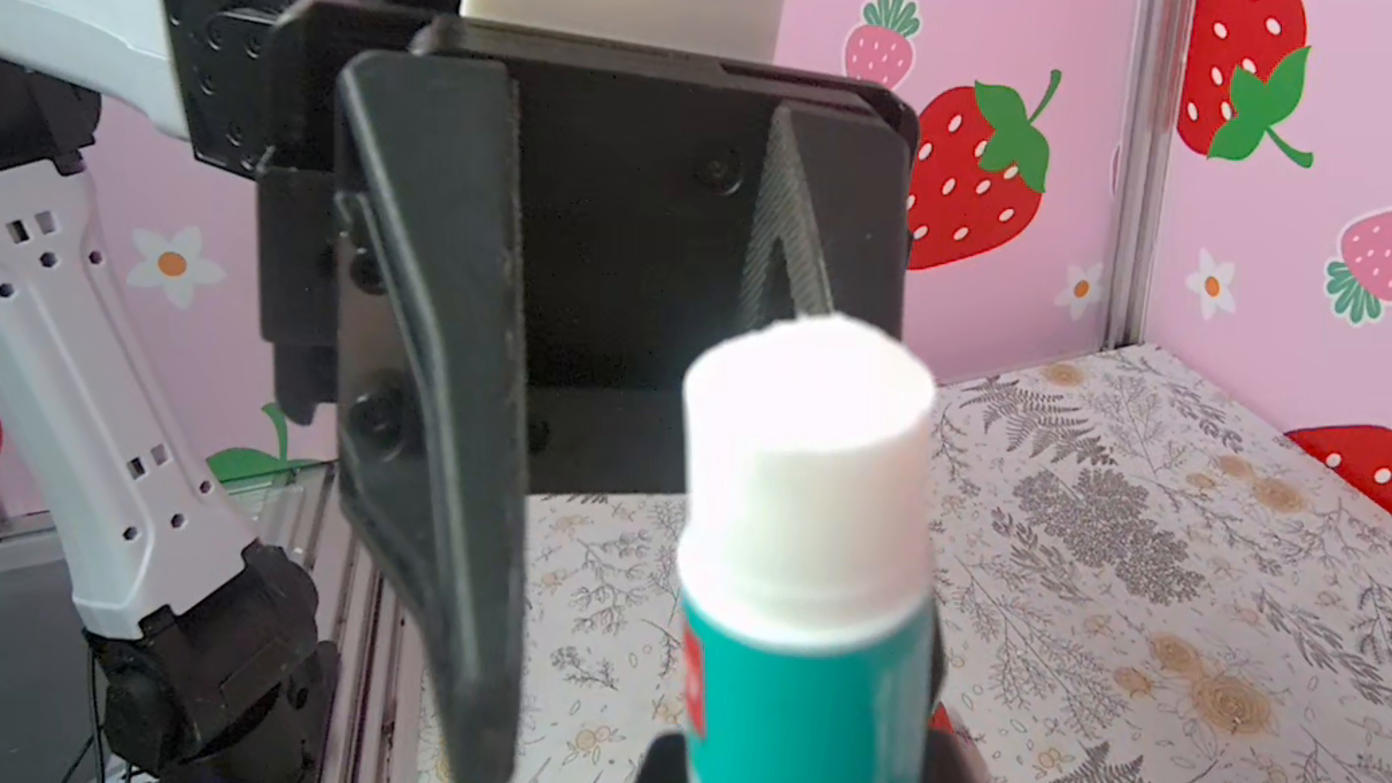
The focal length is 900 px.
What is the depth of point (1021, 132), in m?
0.87
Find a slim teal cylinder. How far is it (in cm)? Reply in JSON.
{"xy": [807, 721], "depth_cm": 6.4}
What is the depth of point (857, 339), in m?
0.07
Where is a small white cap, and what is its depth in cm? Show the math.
Position in the image: (807, 499)
Opposite edges: (688, 478), (928, 483)
Span in pixels = √((928 - 688)² + (483 - 478)²) = 240 px
True span ≈ 1.7 cm
Distance = focal length × true span / span in pixels = 900 × 1.7 / 240 = 6.4 cm
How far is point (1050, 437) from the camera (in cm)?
80.2
